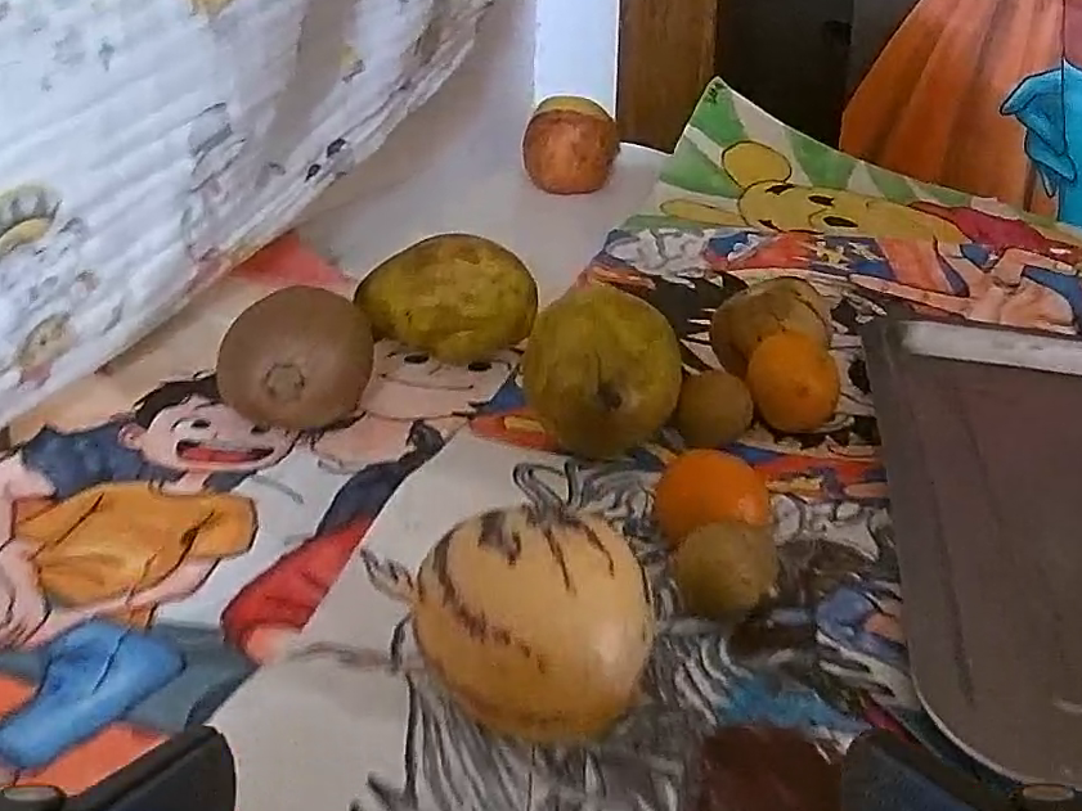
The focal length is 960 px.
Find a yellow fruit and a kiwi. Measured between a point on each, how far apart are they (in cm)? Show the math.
Yellow fruit: pixel (605, 352), depth ≈ 29.3 cm
Kiwi: pixel (297, 352), depth ≈ 31.1 cm
Difference across the image ≈ 10.1 cm
Depth difference = 31.1 − 29.3 = 1.8 cm
Straight-line distance = √(difference across the image² + depth difference²) = √(10.1² + 1.8²) = 10.3 cm
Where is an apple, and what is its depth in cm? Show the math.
Location: (569, 144)
Edge pixels: (522, 145), (618, 145)
Size in the image = 618 − 522 = 96 px
True size ≈ 6.5 cm
Distance from the camera = focal length × true size / size in the image = 960 × 6.5 / 96 = 65.0 cm
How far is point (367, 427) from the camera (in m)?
0.341
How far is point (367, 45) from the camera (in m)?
0.431
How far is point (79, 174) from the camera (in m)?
0.271
